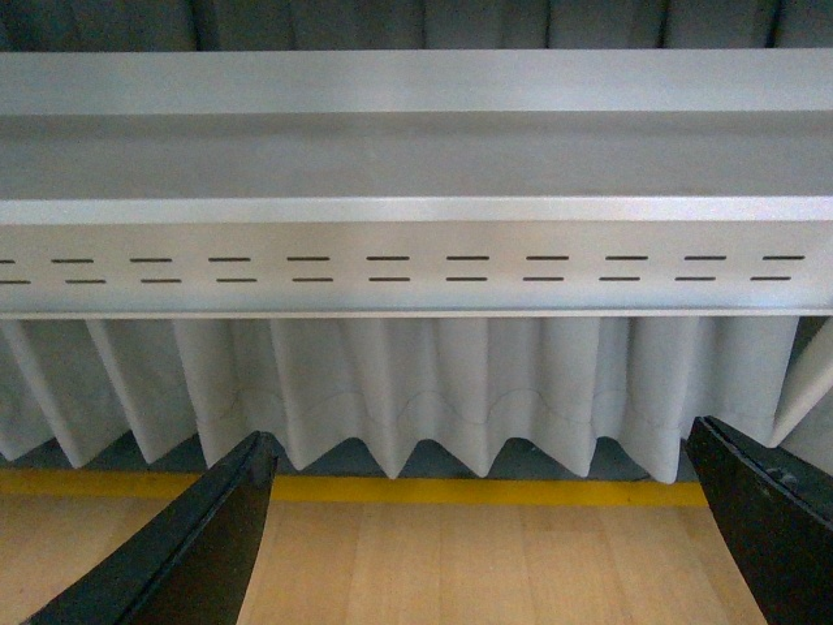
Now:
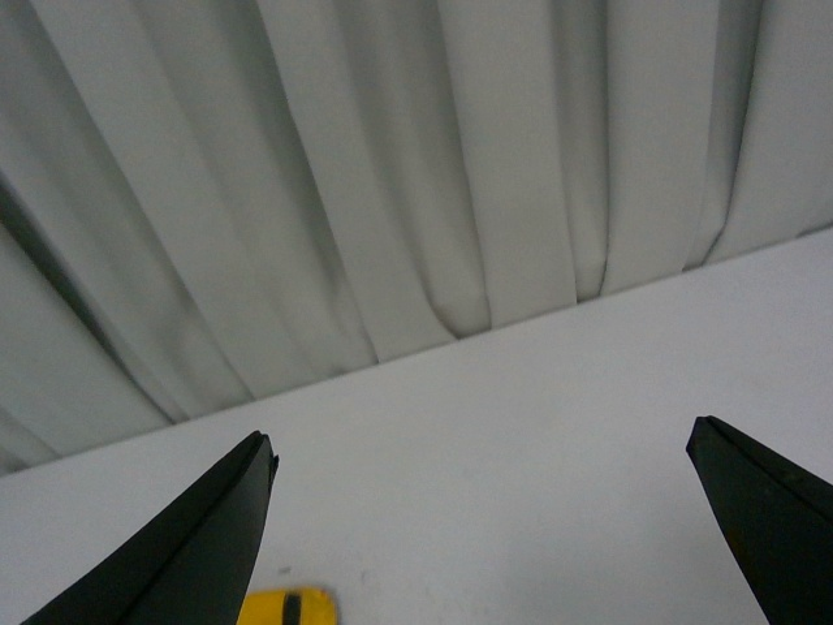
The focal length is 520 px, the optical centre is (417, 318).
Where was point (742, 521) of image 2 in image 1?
on the gripper
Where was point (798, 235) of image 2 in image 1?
out of view
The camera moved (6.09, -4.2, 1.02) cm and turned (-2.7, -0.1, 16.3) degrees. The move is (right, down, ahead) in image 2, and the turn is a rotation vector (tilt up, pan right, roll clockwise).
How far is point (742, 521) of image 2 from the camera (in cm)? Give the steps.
Same point in image 1: it moves with the camera, so can't triangulate
Depth: about 8.5 cm
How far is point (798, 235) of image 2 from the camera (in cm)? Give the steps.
Same point in image 1: out of view, so can't triangulate
Depth: about 54.6 cm
